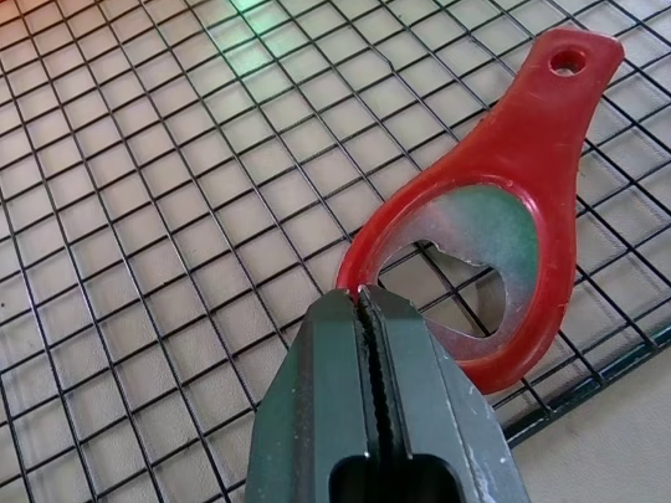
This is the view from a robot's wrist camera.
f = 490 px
the red bottle opener @ [500, 195] range from camera (metres) ... 0.135
the spot at [651, 483] distance from viewpoint (metres) ... 0.108
nearer to lens (the spot at [124, 237] / the spot at [193, 65]) ... spot at [124, 237]
line length the spot at [651, 483] to the red bottle opener @ [500, 195] (metres) ... 0.076
camera-to-spot at [216, 168] distance (metres) ... 0.148
the spot at [479, 246] observed depth (metres) ... 0.146
